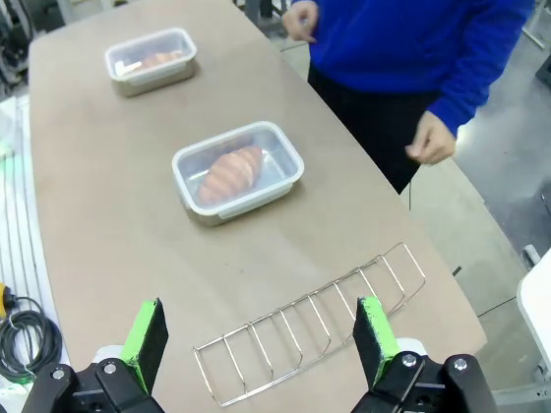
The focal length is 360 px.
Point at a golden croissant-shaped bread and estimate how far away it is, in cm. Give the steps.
Position in the image: (232, 175)
Edge pixels: (199, 188), (261, 163)
Span in pixels = sqrt((261 - 199)**2 + (188 - 163)**2) = 67 px
Real span ~ 11.3 cm
Distance = focal length * real span / span in pixels = 360 * 11.3 / 67 = 60.7 cm
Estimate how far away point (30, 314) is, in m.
0.602
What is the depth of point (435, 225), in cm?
150.8
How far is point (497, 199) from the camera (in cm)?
156.9
